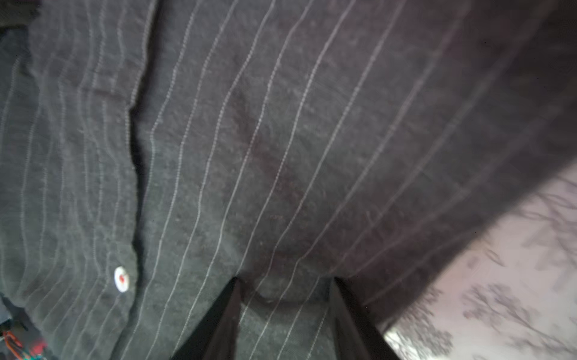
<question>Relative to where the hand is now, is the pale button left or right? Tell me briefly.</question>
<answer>Easy: left.</answer>
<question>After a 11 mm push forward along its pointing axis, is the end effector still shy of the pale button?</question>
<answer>yes</answer>
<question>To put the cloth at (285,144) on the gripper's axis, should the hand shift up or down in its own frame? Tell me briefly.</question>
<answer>Shift up.</answer>
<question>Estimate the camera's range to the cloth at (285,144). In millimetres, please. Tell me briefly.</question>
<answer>Looks like 82 mm.</answer>
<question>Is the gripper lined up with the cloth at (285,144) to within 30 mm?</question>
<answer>no</answer>
